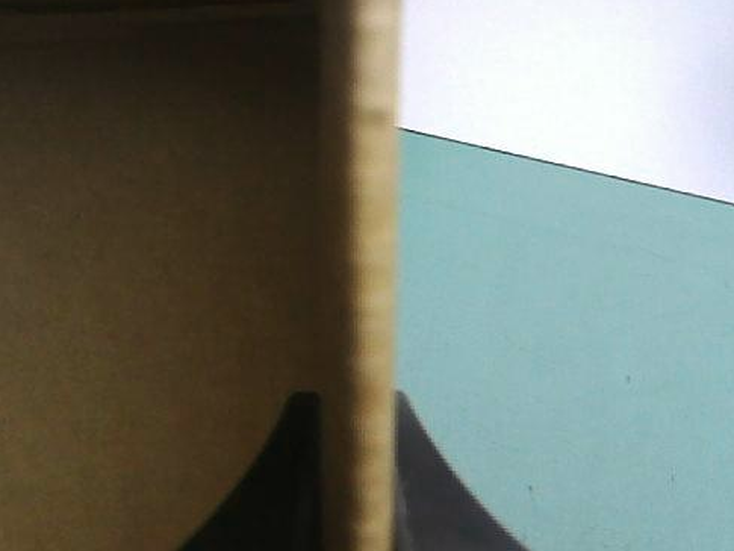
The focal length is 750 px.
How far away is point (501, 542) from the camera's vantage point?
3.15 inches

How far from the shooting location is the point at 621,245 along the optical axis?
1.563 ft

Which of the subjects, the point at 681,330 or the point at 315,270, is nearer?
the point at 315,270

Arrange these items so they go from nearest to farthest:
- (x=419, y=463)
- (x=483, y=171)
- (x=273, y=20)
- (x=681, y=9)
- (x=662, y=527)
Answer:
(x=419, y=463) → (x=273, y=20) → (x=662, y=527) → (x=483, y=171) → (x=681, y=9)

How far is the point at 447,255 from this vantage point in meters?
0.463

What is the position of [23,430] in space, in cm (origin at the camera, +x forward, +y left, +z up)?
(17.4, 8.0, -3.6)

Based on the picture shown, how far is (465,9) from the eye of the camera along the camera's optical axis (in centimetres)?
55.5

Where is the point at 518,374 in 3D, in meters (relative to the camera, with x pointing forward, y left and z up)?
(0.430, -0.085, -0.056)

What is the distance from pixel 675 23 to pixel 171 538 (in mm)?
532

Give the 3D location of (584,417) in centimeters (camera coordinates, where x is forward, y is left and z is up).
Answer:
(42.1, -11.9, -7.7)

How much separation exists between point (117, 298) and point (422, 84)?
1.293 ft

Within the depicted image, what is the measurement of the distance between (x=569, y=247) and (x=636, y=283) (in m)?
0.044

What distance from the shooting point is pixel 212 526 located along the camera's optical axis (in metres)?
0.082

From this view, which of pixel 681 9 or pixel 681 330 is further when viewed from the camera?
pixel 681 9

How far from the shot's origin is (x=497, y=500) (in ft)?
1.300

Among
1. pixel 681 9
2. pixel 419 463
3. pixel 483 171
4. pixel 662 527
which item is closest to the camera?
pixel 419 463

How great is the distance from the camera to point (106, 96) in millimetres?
162

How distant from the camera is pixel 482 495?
0.397 m

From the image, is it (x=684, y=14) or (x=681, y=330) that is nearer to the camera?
(x=681, y=330)

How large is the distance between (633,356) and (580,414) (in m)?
0.050

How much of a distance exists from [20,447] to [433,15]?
1.510ft

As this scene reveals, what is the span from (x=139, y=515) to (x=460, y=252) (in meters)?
0.318

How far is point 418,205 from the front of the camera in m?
0.479
